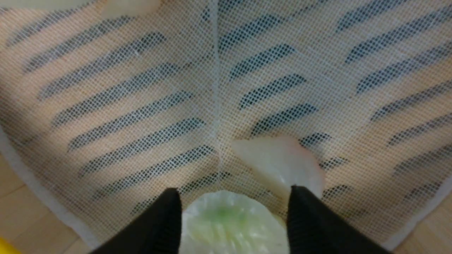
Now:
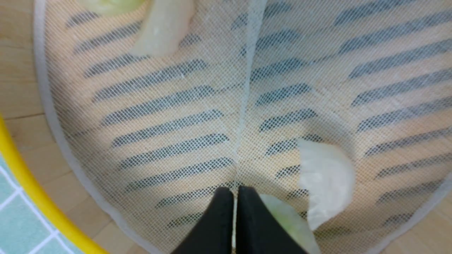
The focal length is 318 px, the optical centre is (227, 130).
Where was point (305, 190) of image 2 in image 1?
moved
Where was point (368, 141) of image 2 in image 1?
[372, 104]
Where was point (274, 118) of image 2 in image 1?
[255, 91]
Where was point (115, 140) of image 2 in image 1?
[70, 140]
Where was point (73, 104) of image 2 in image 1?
[14, 104]
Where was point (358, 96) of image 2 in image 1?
[353, 51]
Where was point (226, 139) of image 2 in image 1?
[202, 122]
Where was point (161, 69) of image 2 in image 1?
[110, 49]
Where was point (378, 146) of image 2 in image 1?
[384, 109]
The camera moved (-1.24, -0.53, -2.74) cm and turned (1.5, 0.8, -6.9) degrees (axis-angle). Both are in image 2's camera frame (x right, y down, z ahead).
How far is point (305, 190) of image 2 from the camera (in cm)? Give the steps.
Match in image 1: it moved, so can't triangulate
Depth ≈ 16.3 cm
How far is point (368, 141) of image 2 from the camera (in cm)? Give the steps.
Match in image 1: (372, 104)
Lens distortion: small
Without the rotation = (372, 104) rotated by (-1.5, -0.8, 6.9) degrees = (368, 130)
Shift in y = 130 − 141 = -11 px
Pixels from centre = 130 − 130 = 0 px
Depth = (focal length × move down − pixels from centre × move ahead) / shift = (318 × (-0.53) − 0 × (-2.74)) / (-11) = (-168.54 − 0) / (-11) = -168.54 / (-11) = 15.3 cm
